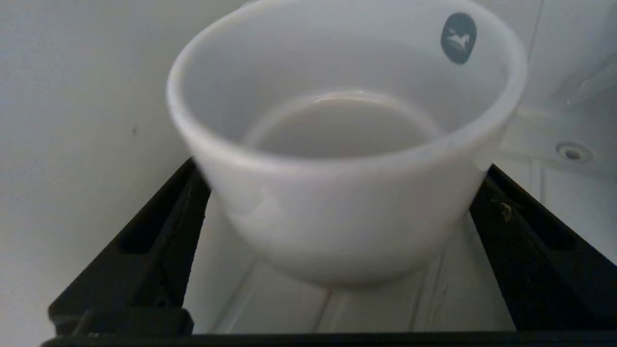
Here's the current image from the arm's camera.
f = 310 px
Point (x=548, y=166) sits 5.5 in from the camera.
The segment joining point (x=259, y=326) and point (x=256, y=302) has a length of 0.3 in.
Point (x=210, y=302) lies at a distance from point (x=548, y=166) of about 6.3 in.
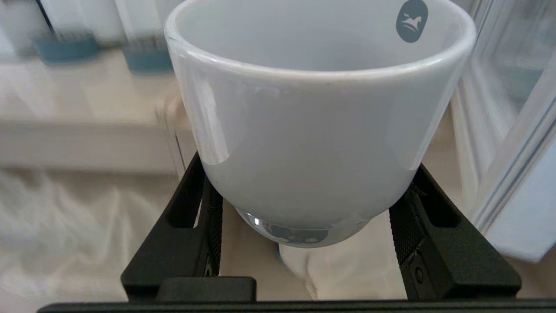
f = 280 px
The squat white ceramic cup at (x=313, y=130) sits 2.3 in from the camera.
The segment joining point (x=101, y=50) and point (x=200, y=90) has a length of 31.3 in.
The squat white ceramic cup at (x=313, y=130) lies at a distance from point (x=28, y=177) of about 39.1 in.
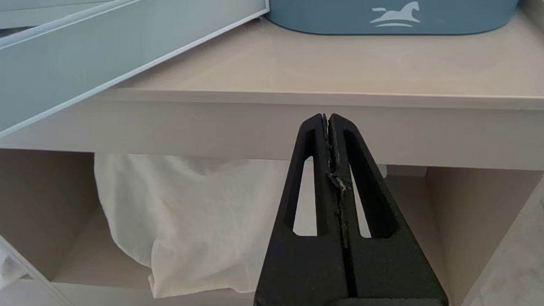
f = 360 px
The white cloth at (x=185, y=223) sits 27.6 in from the camera.
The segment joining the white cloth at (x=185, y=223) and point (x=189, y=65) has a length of 15.2 in.
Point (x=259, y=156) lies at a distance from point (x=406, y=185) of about 23.2 in.
